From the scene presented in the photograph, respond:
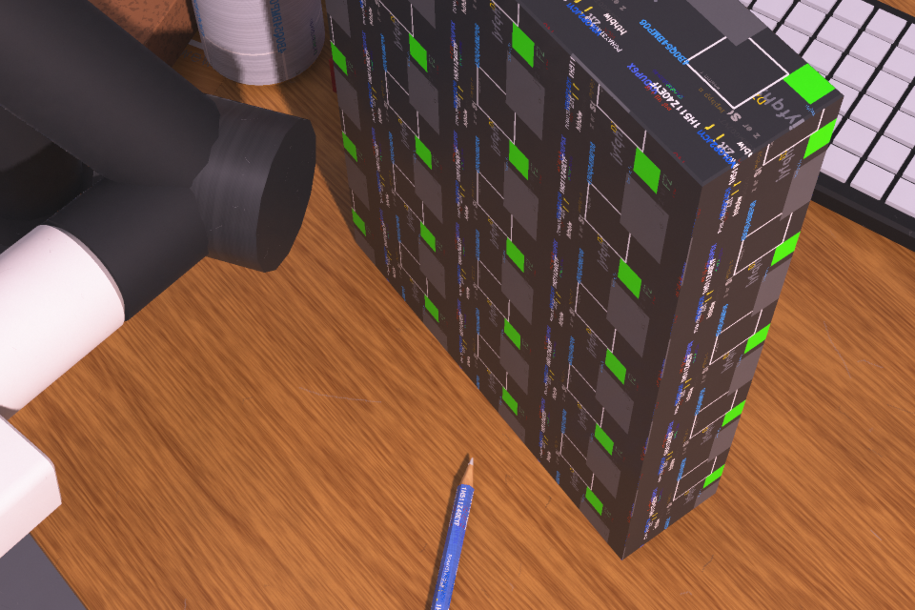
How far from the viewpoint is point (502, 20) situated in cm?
47.8

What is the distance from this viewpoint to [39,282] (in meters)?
0.58

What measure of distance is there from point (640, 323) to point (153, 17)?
15.08 inches

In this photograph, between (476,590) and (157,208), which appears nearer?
(157,208)

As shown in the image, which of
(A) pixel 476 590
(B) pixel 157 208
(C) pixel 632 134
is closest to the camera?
(C) pixel 632 134

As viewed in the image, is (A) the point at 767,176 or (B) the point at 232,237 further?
(B) the point at 232,237

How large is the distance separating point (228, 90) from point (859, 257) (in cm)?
33.8

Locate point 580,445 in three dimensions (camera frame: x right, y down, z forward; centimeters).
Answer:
(5.1, 5.8, 63.2)

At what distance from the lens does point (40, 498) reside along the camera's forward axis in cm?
55.7

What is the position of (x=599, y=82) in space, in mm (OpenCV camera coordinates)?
(42, -65, 446)

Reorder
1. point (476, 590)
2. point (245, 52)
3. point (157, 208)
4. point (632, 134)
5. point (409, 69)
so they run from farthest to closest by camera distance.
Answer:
point (245, 52)
point (476, 590)
point (157, 208)
point (409, 69)
point (632, 134)

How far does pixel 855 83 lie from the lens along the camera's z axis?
2.570ft

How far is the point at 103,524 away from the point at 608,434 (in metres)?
0.24

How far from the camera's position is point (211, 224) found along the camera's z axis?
61.9 cm

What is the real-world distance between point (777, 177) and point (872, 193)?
12.26 inches

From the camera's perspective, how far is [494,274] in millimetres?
610

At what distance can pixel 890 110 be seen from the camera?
0.77 meters

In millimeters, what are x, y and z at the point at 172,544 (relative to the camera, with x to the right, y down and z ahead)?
(-127, 106, 675)

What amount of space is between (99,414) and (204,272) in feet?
0.29

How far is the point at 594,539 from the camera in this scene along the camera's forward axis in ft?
2.21

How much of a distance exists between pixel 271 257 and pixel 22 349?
11.7 centimetres

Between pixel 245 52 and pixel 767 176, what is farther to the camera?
pixel 245 52

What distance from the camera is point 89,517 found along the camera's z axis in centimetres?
68.2
